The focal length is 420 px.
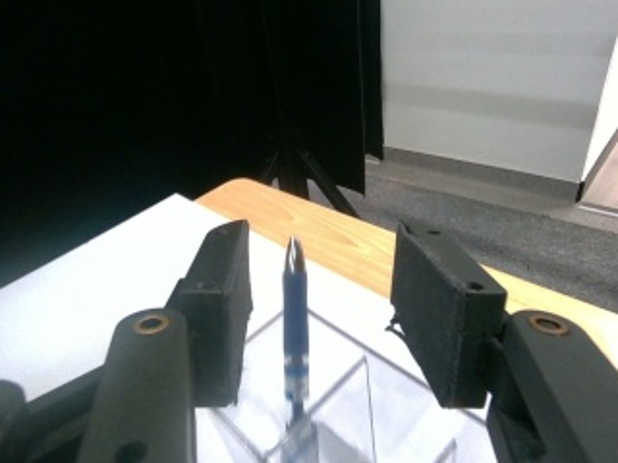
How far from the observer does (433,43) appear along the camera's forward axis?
1466mm

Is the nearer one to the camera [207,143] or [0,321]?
[0,321]

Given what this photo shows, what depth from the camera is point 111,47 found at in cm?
101.1

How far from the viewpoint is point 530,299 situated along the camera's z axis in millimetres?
340

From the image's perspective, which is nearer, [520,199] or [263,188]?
[263,188]

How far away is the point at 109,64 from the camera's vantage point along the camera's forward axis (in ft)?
3.35

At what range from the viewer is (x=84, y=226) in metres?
1.09

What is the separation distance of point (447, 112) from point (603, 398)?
165.6 centimetres

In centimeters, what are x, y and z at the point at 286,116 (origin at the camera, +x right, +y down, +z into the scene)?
(-7.2, -36.3, 132.3)

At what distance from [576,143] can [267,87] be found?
38.83 inches

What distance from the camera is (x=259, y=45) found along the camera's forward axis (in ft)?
4.11

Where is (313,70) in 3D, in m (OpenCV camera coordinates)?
(0.014, -0.518, 1.349)

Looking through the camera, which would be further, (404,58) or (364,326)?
(404,58)

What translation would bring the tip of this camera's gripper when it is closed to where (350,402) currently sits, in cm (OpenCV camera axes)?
(1.4, 6.3, 6.0)

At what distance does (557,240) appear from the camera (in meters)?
1.32

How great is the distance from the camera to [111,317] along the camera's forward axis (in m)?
0.35

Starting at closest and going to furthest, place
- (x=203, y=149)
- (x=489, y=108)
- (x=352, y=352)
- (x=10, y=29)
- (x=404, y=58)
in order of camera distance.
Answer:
1. (x=352, y=352)
2. (x=10, y=29)
3. (x=203, y=149)
4. (x=489, y=108)
5. (x=404, y=58)

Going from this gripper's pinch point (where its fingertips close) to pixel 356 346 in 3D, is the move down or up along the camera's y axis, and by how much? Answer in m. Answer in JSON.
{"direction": "down", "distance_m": 0.042}

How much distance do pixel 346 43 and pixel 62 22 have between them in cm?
74.2

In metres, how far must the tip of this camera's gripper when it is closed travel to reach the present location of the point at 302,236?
0.34

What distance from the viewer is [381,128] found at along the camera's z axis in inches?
69.81

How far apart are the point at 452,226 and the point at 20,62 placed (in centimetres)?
130.2

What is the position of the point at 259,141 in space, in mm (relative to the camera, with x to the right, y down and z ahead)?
(-175, -317, 1475)

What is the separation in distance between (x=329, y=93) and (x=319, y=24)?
0.21 metres

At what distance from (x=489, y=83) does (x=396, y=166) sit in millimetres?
513

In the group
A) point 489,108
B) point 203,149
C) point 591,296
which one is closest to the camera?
point 591,296

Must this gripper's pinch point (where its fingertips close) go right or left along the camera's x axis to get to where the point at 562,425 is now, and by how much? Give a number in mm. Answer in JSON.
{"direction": "right", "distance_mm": 28}
